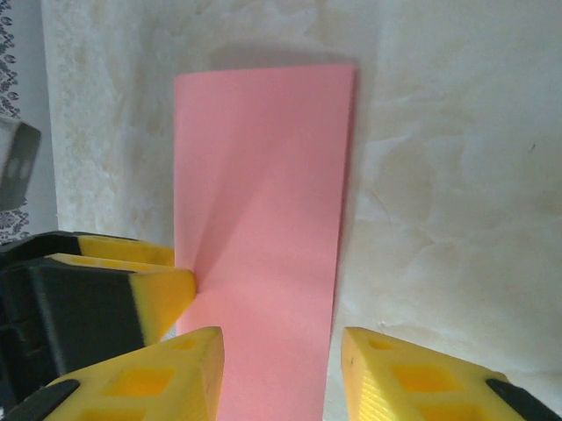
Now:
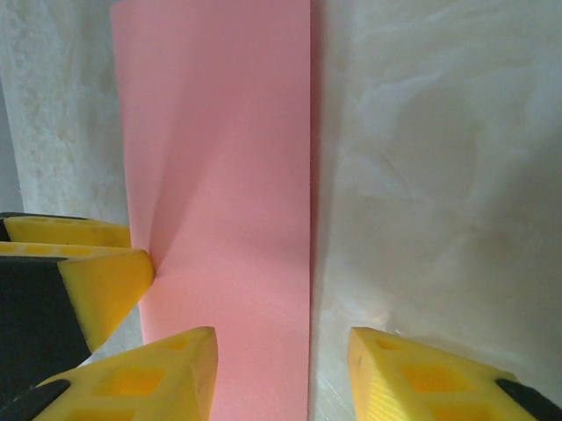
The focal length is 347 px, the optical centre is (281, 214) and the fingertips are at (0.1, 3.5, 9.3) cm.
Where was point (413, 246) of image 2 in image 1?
[391, 256]
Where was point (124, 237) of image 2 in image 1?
[168, 257]
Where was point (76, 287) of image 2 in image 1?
[140, 295]
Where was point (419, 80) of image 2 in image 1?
[394, 140]
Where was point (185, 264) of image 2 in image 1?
[224, 283]
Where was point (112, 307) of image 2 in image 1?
[165, 314]
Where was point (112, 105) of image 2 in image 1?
[157, 144]
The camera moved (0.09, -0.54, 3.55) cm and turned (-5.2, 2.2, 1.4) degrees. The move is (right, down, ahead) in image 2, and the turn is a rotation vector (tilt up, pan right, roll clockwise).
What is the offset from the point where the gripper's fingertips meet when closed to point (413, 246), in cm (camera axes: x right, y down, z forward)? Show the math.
Same point in image 1: (391, 256)
Lens distortion: small
Corrected for the turn = (391, 256) rotated by (5.2, -2.2, -1.4) degrees = (376, 222)
Parallax in x = 376 - 413 = -37 px
Pixels from centre = 376 - 281 = 95 px
Depth = (focal length · move right - pixels from centre · move ahead) / parallax = (347 · 0.09 - 95 · 3.55) / (-37) = (31.23 - 337.25) / (-37) = -306.02 / (-37) = 8.3 cm
Right of the camera = (x - centre x) · depth / focal length = (413 - 281) · 8.3 / 347 = 3.2 cm
Down from the camera = (y - centre y) · depth / focal length = (246 - 214) · 8.3 / 347 = 0.8 cm
From the fingertips = (right, down, depth) - fingertips = (3.2, 0.8, 8.3) - (0.1, 3.5, 9.3) = (3.1, -2.7, -1.0) cm
Between the fingers? no
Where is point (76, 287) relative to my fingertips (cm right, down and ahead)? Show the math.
Same point in image 1: (140, 295)
Lens distortion: small
Corrected for the turn = (140, 295) rotated by (5.2, -2.2, -1.4) degrees = (128, 267)
Parallax in x = 128 - 76 = 52 px
Pixels from centre = 128 - 281 = -153 px
Depth = (focal length · move right - pixels from centre · move ahead) / parallax = (347 · 0.09 - (-153) · 3.55) / 52 = (31.23 - (-543.15)) / 52 = 574.38 / 52 = 11.0 cm
Right of the camera = (x - centre x) · depth / focal length = (76 - 281) · 11.0 / 347 = -6.5 cm
Down from the camera = (y - centre y) · depth / focal length = (287 - 214) · 11.0 / 347 = 2.3 cm
From the fingertips = (right, down, depth) - fingertips = (-6.5, 2.3, 11.0) - (0.1, 3.5, 9.3) = (-6.6, -1.2, 1.7) cm
Between the fingers? no
